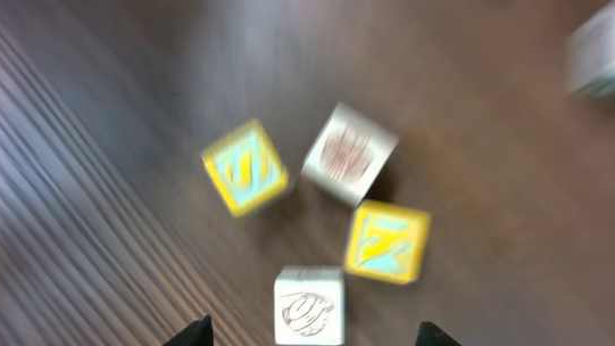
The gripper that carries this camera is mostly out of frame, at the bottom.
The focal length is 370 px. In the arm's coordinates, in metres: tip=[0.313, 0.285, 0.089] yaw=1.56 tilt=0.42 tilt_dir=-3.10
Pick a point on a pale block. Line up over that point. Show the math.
Pale block: at (308, 285)
Spot straight below the gripper: (317, 281)
Gap right in the image ~ -0.004 m
Gap up in the image ~ -0.002 m
Image right, in the arm's axes = (cos(yaw), sin(yaw)) = (cos(1.56), sin(1.56)) = (0.011, 1.000)
Image up, in the arm's axes = (-sin(yaw), cos(yaw)) = (-1.000, 0.011)
Move = gap right * image right + gap up * image up = -0.004 * (0.011, 1.000) + (-0.002) * (-1.000, 0.011) = (0.002, -0.004) m
New position = tip + move = (0.313, 0.285) + (0.002, -0.004) = (0.315, 0.281) m
Length of the move = sqrt(0.002**2 + (-0.004)**2) = 0.004 m
Already lined up (within 0.02 m)? 0.004 < 0.02, so yes
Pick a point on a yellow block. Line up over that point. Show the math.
Yellow block: at (389, 231)
Spot straight below the gripper: (317, 281)
Gap right in the image ~ 0.031 m
Gap up in the image ~ 0.022 m
Image right, in the arm's axes = (cos(yaw), sin(yaw)) = (cos(1.56), sin(1.56)) = (0.011, 1.000)
Image up, in the arm's axes = (-sin(yaw), cos(yaw)) = (-1.000, 0.011)
Move = gap right * image right + gap up * image up = 0.031 * (0.011, 1.000) + 0.022 * (-1.000, 0.011) = (-0.022, 0.031) m
New position = tip + move = (0.313, 0.285) + (-0.022, 0.031) = (0.291, 0.316) m
Length of the move = sqrt((-0.022)**2 + 0.031**2) = 0.038 m
Already lined up (within 0.02 m)? 0.038 >= 0.02, so no
